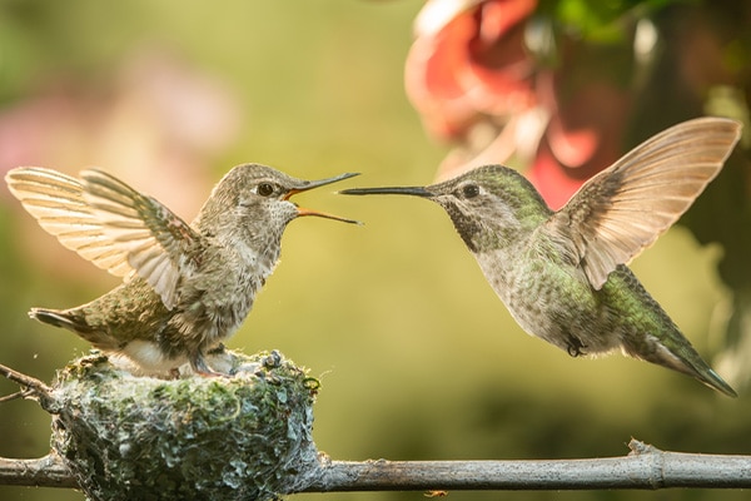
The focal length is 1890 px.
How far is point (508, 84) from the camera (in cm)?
51.2
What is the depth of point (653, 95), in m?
0.508
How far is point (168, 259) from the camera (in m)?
0.424
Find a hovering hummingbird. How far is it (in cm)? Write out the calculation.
Pixel: (587, 242)
Opposite edges: (343, 193), (692, 201)
Apparent size = sqrt((692 - 343)^2 + (201 - 193)^2) = 349 px
Physical size ≈ 7.8 cm
Depth = focal length * physical size / apparent size = 1890 * 7.8 / 349 = 42.2 cm
